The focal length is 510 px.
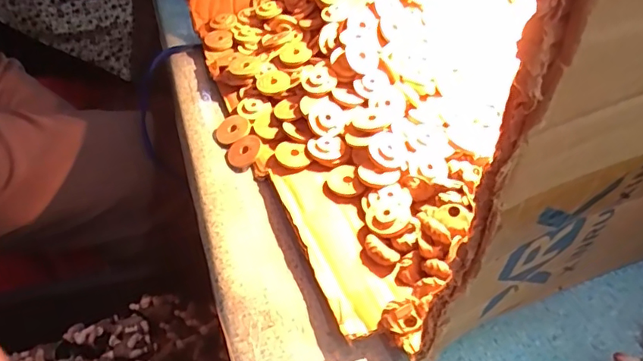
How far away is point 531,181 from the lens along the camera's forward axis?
6.89 inches

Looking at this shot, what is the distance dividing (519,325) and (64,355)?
1.643 ft

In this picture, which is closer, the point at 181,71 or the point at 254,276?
the point at 254,276

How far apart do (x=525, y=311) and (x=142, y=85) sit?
833mm

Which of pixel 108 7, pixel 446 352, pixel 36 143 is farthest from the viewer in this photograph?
pixel 108 7

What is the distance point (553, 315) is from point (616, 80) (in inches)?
6.98

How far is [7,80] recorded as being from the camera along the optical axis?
2.051 feet

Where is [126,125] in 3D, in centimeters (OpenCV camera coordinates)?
(-22.3, -6.3, 58.2)

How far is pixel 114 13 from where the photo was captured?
912 millimetres

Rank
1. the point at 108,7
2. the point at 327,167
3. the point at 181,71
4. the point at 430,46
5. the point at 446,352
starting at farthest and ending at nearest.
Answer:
the point at 108,7, the point at 181,71, the point at 430,46, the point at 327,167, the point at 446,352

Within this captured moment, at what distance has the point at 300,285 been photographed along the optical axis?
301 millimetres

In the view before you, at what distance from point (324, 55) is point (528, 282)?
0.813 ft

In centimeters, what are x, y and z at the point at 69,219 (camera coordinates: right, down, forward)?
(-28.6, 4.4, 58.0)

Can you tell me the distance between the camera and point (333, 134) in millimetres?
373

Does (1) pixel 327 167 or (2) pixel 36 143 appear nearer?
(1) pixel 327 167

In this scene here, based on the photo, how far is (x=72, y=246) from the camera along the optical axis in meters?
0.618

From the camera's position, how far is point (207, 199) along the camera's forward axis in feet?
1.149

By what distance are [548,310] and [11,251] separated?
58.0 cm

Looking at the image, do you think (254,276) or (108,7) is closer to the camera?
(254,276)

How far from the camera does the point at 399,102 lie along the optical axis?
386mm

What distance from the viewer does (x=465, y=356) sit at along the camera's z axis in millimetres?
272

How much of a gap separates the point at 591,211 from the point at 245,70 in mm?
288

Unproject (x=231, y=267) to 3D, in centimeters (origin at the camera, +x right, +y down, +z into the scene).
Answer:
(-5.5, 5.3, 31.1)
